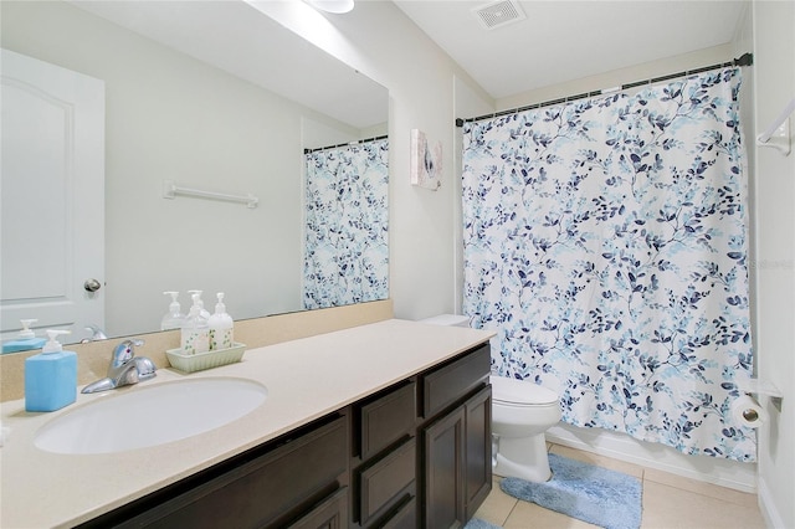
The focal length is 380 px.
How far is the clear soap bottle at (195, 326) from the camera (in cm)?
112.4
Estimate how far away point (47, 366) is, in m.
0.797
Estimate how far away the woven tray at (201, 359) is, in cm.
110.5
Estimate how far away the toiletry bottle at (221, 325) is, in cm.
117.4
